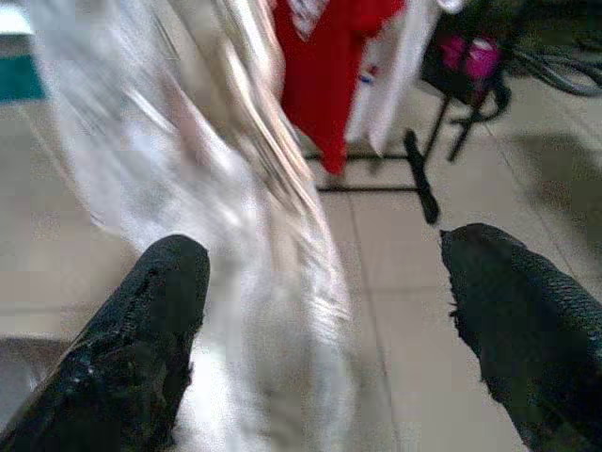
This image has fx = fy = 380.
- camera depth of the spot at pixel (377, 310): 90 cm
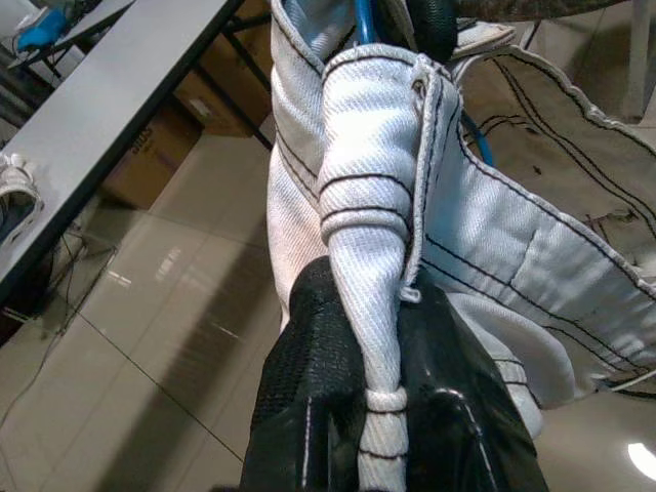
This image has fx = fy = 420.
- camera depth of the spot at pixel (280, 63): 10 cm
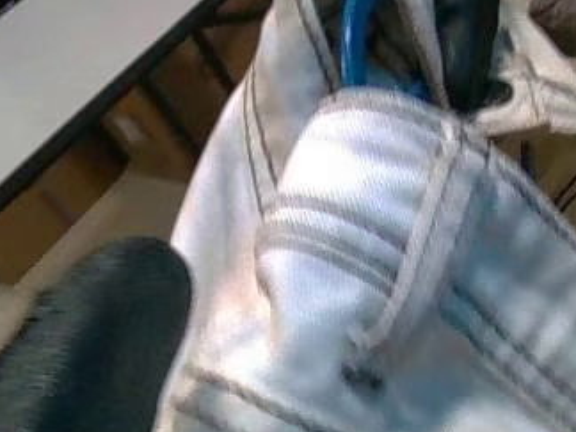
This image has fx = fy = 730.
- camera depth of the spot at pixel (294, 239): 12 cm
